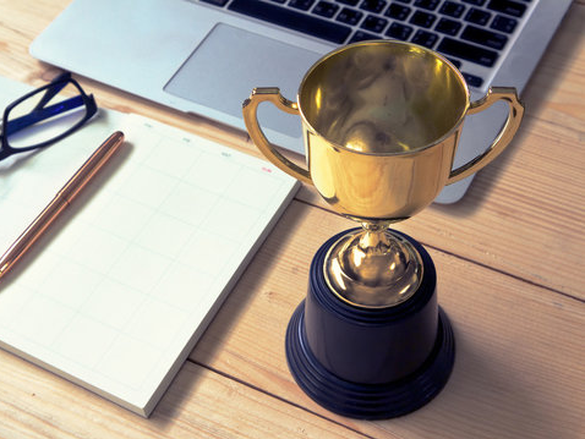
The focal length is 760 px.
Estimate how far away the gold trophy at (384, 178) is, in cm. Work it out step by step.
Opposite edges: (384, 40), (384, 419)
True size ≈ 22.0 cm
Size in the image = 419 - 40 = 379 px
Distance = focal length · true size / size in the image = 760 · 22.0 / 379 = 44.1 cm
